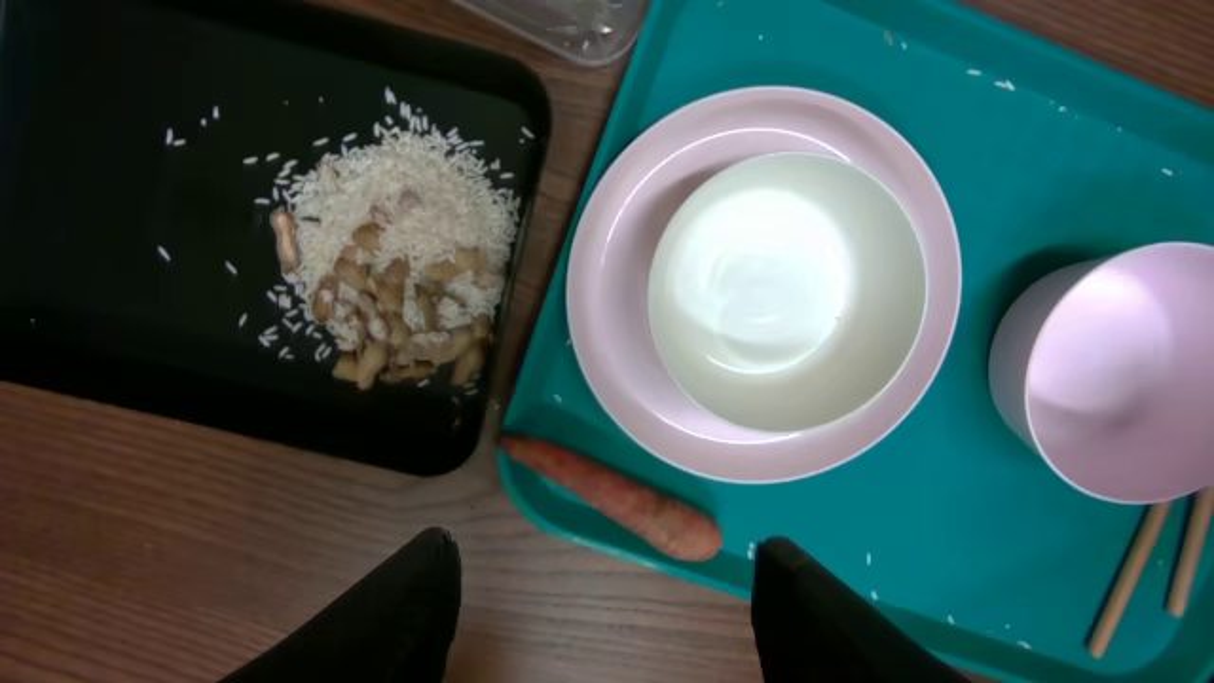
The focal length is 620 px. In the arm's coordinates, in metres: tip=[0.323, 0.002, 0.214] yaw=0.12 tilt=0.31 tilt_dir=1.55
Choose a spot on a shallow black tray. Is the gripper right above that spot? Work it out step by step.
Shallow black tray: pixel (120, 67)
Spot straight below the gripper: (589, 354)
Offset right in the picture ≈ -0.217 m
Offset up in the picture ≈ 0.131 m
Picture right, in the arm's axes = (cos(yaw), sin(yaw)) = (cos(0.12), sin(0.12)) = (0.993, 0.120)
Picture up, in the arm's axes = (-sin(yaw), cos(yaw)) = (-0.120, 0.993)
Move = offset right · picture right + offset up · picture up = -0.217 · (0.993, 0.120) + 0.131 · (-0.120, 0.993) = (-0.231, 0.104) m
Target = tip + move = (0.323, 0.002) + (-0.231, 0.104) = (0.092, 0.106) m
Length of the move = √((-0.231)² + 0.104²) = 0.253 m
Lined up (within 0.02 m)? 0.253 ≥ 0.02, so no
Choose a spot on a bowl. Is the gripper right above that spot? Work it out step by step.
Bowl: pixel (786, 274)
Spot straight below the gripper: (589, 354)
Offset right in the picture ≈ 0.095 m
Offset up in the picture ≈ 0.038 m
Picture right, in the arm's axes = (cos(yaw), sin(yaw)) = (cos(0.12), sin(0.12)) = (0.993, 0.120)
Picture up, in the arm's axes = (-sin(yaw), cos(yaw)) = (-0.120, 0.993)
Move = offset right · picture right + offset up · picture up = 0.095 · (0.993, 0.120) + 0.038 · (-0.120, 0.993) = (0.090, 0.049) m
Target = tip + move = (0.323, 0.002) + (0.090, 0.049) = (0.413, 0.051) m
Length of the move = √(0.090² + 0.049²) = 0.102 m
Lined up (within 0.02 m)? 0.102 ≥ 0.02, so no
